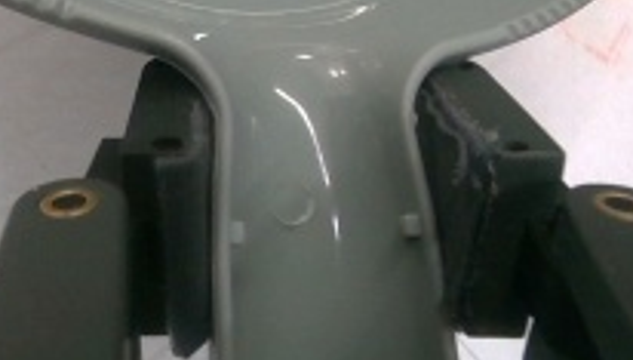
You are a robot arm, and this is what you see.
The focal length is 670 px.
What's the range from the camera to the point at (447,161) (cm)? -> ~9.1 centimetres
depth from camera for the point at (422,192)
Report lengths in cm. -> ~9.4 centimetres
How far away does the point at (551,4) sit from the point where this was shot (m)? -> ~0.110 metres
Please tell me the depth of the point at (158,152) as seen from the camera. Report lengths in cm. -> ~8.0 centimetres
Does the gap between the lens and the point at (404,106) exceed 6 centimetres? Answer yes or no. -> yes
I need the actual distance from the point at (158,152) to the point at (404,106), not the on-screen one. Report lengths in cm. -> ~3.6 centimetres
